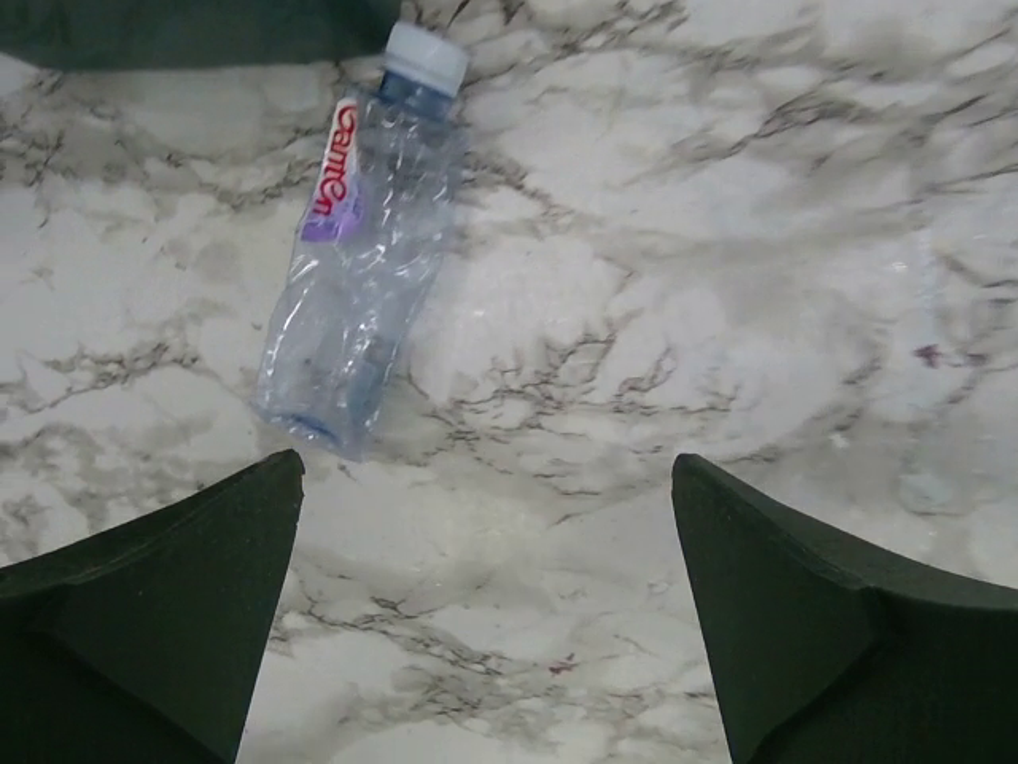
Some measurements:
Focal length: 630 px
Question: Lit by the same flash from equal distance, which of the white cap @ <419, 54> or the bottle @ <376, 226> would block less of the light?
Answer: the white cap

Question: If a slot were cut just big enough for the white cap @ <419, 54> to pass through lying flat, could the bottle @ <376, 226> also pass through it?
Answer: no

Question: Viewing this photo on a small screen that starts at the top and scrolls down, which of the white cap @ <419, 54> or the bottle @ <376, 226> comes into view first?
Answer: the white cap

